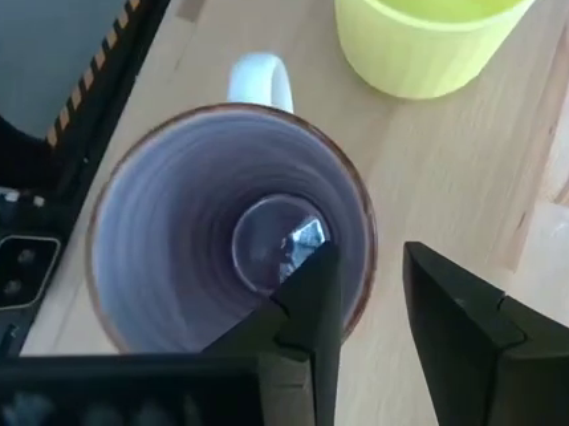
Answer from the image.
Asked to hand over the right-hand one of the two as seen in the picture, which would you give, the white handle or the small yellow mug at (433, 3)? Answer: the small yellow mug
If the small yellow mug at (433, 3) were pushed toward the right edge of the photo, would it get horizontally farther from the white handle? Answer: yes
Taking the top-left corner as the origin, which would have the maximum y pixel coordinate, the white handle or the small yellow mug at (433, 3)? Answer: the white handle
